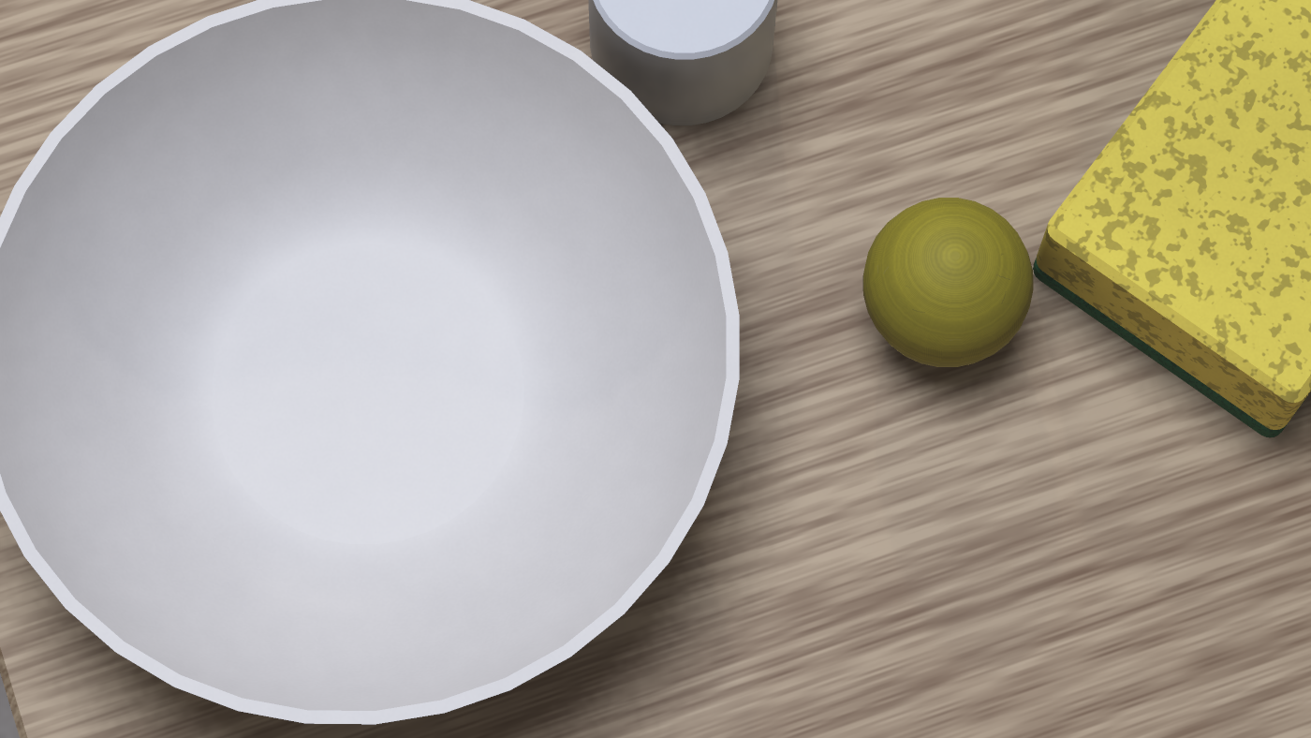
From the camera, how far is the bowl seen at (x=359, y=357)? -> ~821 mm.
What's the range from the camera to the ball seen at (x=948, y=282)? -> ~790 mm.
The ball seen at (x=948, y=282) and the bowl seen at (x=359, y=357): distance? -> ~143 mm.
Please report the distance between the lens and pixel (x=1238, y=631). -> ~807 mm.
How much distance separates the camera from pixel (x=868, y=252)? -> ~809 mm.
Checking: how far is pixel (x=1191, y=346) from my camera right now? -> ~800 mm.
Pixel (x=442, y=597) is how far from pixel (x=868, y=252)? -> ~129 mm.
